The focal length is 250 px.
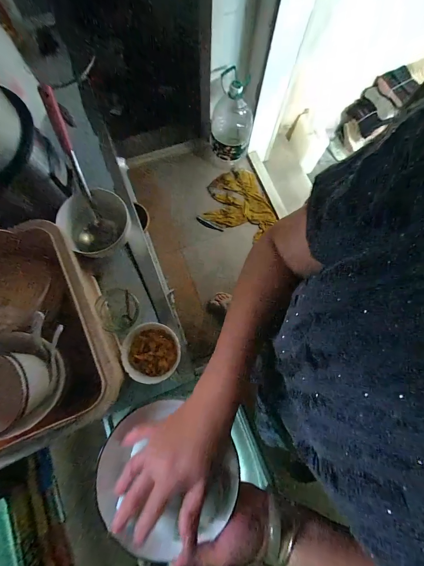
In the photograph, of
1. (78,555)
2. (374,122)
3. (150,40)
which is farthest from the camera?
(374,122)

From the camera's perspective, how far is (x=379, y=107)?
1.637 metres

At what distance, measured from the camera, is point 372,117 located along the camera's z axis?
1.663 m

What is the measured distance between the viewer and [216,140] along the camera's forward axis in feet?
4.645

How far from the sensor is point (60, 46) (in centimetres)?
71.4

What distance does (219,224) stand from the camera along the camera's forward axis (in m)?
1.495

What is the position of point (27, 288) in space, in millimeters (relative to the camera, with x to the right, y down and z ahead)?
(-326, 10, 451)

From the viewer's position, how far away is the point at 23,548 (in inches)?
20.45

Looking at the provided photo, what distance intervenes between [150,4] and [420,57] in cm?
168.3

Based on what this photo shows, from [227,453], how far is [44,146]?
0.632 meters

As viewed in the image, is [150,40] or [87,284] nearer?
[87,284]

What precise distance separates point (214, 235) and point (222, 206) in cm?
18.4

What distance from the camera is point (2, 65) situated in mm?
599

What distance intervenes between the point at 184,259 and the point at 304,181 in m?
1.058

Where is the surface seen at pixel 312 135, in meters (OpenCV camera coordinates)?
(0.643, -0.942, 1.632)

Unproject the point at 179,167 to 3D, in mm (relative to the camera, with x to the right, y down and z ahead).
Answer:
(-188, -669, 1473)

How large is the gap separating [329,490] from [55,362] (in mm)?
419

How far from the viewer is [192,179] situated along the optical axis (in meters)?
1.501

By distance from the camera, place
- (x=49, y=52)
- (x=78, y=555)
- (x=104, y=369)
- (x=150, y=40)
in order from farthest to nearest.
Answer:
(x=150, y=40) → (x=49, y=52) → (x=78, y=555) → (x=104, y=369)

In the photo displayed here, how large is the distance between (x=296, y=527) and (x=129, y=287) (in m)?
0.522

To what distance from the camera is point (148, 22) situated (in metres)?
1.004

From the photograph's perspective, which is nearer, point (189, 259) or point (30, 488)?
point (30, 488)

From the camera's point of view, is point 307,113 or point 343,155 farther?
point 343,155
